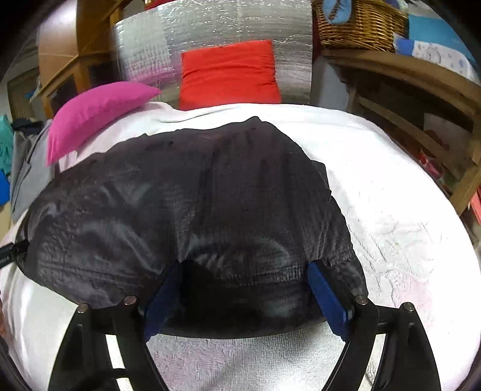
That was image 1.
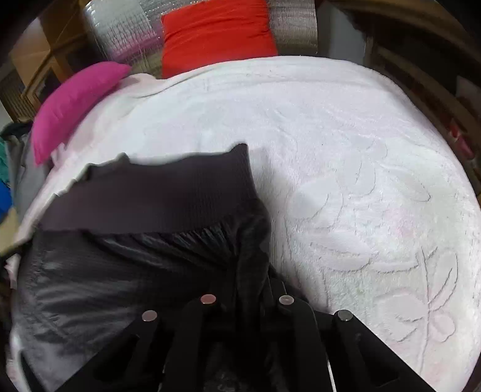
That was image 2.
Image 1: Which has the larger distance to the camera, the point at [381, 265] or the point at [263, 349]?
The point at [381, 265]
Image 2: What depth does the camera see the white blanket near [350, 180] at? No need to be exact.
About 0.17 m
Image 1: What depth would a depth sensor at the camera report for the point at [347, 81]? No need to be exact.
About 0.69 m
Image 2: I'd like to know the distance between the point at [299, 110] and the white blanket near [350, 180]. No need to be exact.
About 0.13 m
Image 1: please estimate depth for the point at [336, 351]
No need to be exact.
About 0.09 m
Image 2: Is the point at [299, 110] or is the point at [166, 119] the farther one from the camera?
The point at [166, 119]
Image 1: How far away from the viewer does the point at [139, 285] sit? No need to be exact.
About 0.11 m
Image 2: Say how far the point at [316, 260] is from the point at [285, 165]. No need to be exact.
About 0.10 m
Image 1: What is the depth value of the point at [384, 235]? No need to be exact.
About 0.16 m
